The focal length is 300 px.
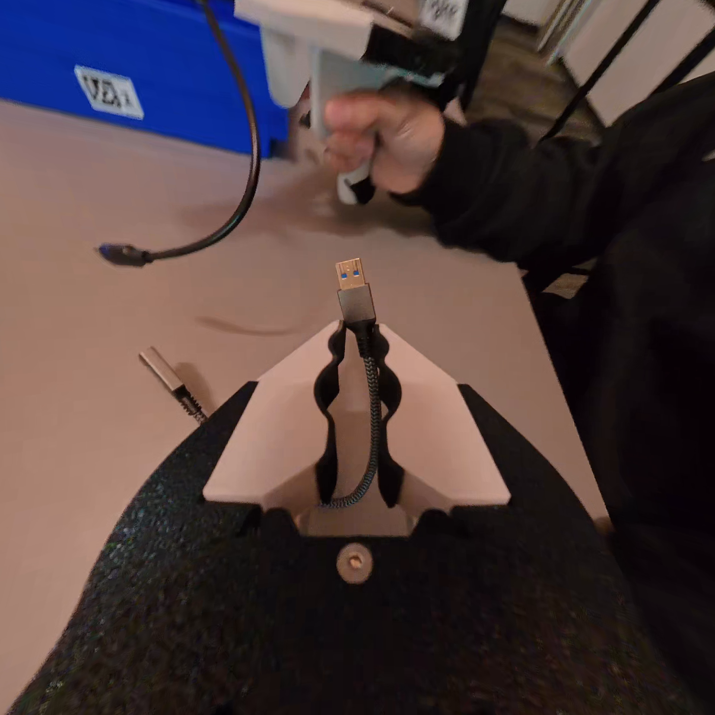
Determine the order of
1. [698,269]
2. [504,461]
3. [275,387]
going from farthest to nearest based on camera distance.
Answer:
[698,269], [275,387], [504,461]

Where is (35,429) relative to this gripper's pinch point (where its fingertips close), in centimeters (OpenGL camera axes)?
(-19.6, -5.9, -3.0)

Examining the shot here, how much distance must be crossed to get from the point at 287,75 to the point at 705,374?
1.289 feet

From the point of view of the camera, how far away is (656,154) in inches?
11.46

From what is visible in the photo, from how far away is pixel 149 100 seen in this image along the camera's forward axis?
0.877ft

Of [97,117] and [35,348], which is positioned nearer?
[35,348]

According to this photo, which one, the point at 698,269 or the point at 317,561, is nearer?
the point at 317,561

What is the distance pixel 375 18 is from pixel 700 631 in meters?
0.418

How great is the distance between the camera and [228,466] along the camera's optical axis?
70mm

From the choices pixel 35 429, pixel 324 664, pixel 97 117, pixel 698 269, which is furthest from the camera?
pixel 97 117

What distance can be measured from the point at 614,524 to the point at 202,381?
363 mm

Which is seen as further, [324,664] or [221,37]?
[221,37]

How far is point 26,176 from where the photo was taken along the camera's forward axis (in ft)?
0.801

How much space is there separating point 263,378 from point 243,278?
191 mm

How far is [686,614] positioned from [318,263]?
0.382 m

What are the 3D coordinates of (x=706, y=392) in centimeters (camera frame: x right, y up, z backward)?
(28.6, -2.9, -24.6)

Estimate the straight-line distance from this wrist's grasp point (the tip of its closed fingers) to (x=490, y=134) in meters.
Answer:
0.252

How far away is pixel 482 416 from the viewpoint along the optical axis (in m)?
0.084

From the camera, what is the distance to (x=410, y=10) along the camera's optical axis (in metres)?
0.523

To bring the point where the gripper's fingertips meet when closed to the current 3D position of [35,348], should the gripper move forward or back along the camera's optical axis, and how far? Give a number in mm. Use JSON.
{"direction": "forward", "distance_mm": 47}

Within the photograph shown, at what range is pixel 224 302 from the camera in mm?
248

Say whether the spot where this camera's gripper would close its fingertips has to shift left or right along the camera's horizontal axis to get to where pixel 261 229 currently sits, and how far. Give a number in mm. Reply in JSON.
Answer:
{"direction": "left", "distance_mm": 91}

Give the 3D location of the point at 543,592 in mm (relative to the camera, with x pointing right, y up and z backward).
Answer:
(29, -37, -47)

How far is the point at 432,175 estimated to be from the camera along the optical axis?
0.263 metres

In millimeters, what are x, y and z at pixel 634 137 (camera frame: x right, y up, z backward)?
(282, 224, -306)

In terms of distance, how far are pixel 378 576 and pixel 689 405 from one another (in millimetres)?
350

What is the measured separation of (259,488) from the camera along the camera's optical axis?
0.065 meters
